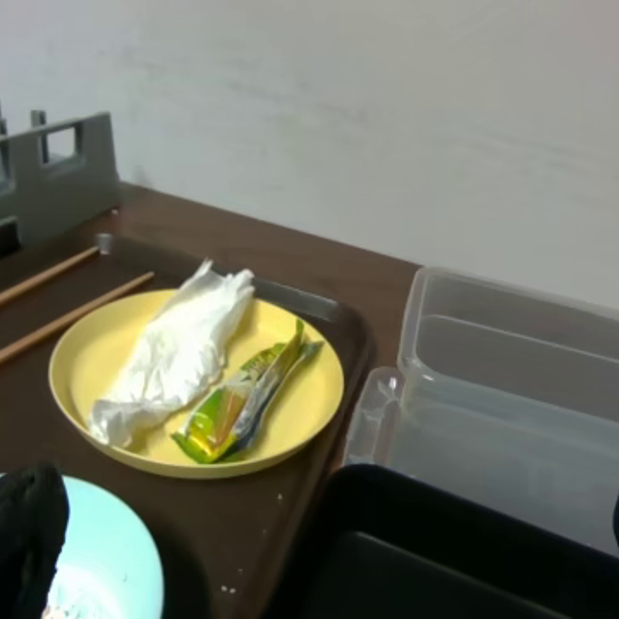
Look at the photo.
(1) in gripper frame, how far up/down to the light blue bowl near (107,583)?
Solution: You'd move 0.129 m down.
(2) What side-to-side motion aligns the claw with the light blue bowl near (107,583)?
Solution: From here, 0.094 m left.
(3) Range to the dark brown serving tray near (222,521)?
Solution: About 0.287 m from the camera.
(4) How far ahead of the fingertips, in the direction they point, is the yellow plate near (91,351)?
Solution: 0.254 m in the pointing direction.
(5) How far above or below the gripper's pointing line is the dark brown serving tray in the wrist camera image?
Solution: Estimate: 0.149 m down.
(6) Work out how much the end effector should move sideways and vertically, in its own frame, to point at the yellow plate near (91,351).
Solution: The gripper should go 0.164 m left and 0.111 m down.
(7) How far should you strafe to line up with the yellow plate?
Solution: About 0.164 m left.
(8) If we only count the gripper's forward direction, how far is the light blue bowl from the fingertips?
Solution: The light blue bowl is 0.089 m ahead.
